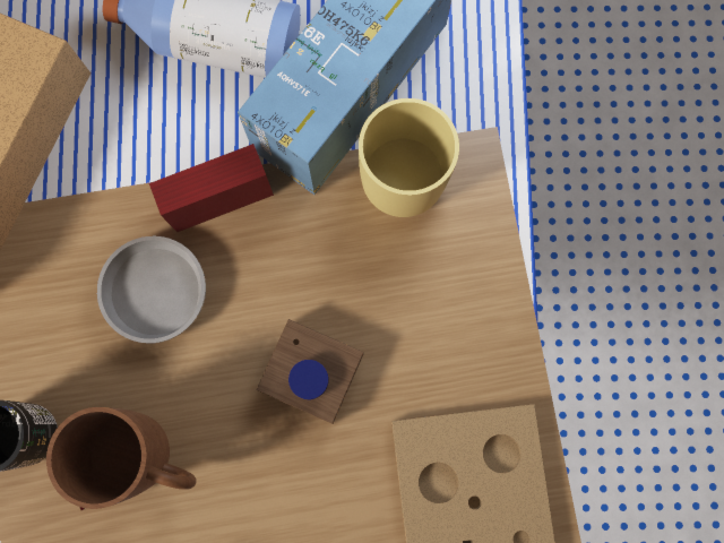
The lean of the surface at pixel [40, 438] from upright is 1 degree.
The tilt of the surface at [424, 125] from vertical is 1 degree.
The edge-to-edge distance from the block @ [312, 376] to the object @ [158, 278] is 73 millimetres.
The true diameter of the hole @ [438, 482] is 34 millimetres.
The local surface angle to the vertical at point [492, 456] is 90 degrees.
